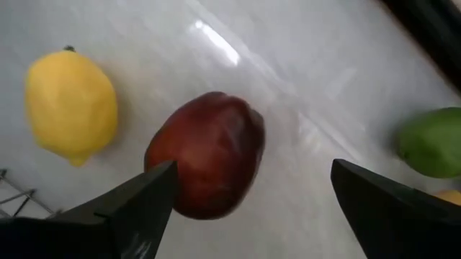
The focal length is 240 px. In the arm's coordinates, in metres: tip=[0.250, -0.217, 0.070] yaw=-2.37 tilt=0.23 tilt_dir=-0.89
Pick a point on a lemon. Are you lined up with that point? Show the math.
Lemon: pixel (70, 104)
Going straight down, the gripper lands at: (253, 162)
Gap right in the image ≈ -0.100 m
Gap up in the image ≈ 0.030 m
Image right, in the arm's axes = (cos(yaw), sin(yaw)) = (cos(-2.37), sin(-2.37)) = (-0.717, -0.697)
Image up, in the arm's axes = (-sin(yaw), cos(yaw)) = (0.697, -0.717)
Move = gap right × image right + gap up × image up = -0.100 × (-0.717, -0.697) + 0.030 × (0.697, -0.717) = (0.093, 0.048) m
Target = tip + move = (0.250, -0.217) + (0.093, 0.048) = (0.343, -0.169) m
Distance to move = √(0.093² + 0.048²) = 0.105 m
Lined up (within 0.02 m)? 0.105 ≥ 0.02, so no
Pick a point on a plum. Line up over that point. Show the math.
Plum: pixel (207, 152)
Going straight down, the gripper lands at: (253, 162)
Gap right in the image ≈ -0.023 m
Gap up in the image ≈ 0.007 m
Image right, in the arm's axes = (cos(yaw), sin(yaw)) = (cos(-2.37), sin(-2.37)) = (-0.717, -0.697)
Image up, in the arm's axes = (-sin(yaw), cos(yaw)) = (0.697, -0.717)
Move = gap right × image right + gap up × image up = -0.023 × (-0.717, -0.697) + 0.007 × (0.697, -0.717) = (0.021, 0.011) m
Target = tip + move = (0.250, -0.217) + (0.021, 0.011) = (0.271, -0.206) m
Distance to move = √(0.021² + 0.011²) = 0.024 m
Lined up already (within 0.02 m)? 0.024 ≥ 0.02, so no
